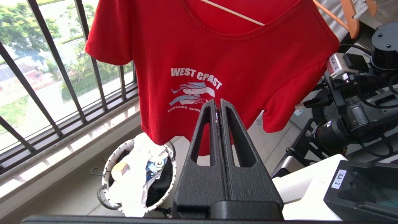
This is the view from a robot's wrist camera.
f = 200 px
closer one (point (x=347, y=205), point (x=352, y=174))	Point (x=347, y=205)
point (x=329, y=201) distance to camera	28.6 cm
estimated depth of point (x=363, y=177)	31.5 cm
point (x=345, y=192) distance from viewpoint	29.5 cm
